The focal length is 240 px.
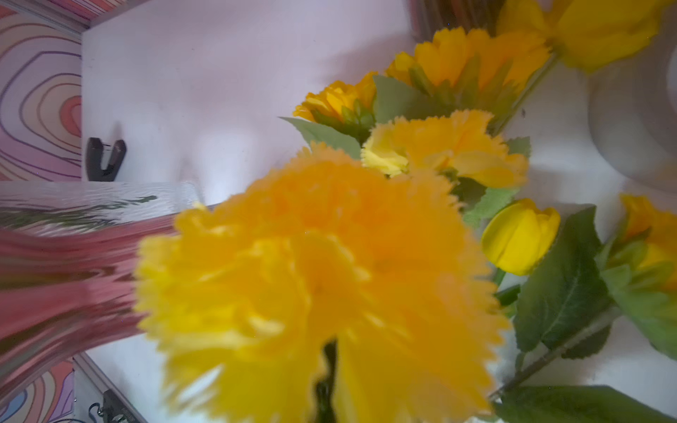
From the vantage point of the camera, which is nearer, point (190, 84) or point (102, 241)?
point (102, 241)

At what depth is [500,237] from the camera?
15.1 centimetres

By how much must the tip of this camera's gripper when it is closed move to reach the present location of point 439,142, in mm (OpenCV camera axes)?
(46, -77, 3)

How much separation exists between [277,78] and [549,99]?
9.70 inches

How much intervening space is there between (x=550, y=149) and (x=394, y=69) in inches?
4.71

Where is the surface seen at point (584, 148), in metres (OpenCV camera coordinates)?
(0.167, -0.038, 0.153)

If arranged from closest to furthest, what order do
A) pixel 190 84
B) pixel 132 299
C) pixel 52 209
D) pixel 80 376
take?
pixel 132 299
pixel 52 209
pixel 190 84
pixel 80 376

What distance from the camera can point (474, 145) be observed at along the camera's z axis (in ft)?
0.313

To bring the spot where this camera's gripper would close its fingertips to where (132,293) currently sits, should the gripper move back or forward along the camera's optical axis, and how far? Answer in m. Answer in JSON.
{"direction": "forward", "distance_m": 0.043}

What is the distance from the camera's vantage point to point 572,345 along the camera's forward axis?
14.2 centimetres

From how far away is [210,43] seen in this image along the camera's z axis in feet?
1.072

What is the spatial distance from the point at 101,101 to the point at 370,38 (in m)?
0.589

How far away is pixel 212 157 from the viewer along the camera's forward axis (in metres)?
0.331

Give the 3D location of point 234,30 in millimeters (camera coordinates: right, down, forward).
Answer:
(-119, -217, 304)

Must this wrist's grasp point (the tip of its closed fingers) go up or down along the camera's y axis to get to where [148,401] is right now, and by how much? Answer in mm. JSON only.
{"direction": "down", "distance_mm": 284}

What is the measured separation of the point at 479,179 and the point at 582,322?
12.0 cm

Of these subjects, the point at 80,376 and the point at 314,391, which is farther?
the point at 80,376

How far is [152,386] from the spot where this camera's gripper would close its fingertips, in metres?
0.533

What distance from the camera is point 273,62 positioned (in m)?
0.273

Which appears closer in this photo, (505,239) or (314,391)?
(314,391)

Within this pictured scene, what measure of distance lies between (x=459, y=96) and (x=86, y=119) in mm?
758

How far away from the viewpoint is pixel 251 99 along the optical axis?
0.957 feet

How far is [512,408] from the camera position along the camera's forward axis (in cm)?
14.7

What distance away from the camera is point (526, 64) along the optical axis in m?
0.119

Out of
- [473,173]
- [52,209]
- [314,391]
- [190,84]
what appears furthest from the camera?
[190,84]

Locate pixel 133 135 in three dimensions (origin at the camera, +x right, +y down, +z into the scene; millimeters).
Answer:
(-357, -131, 437)

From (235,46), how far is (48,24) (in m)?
0.573
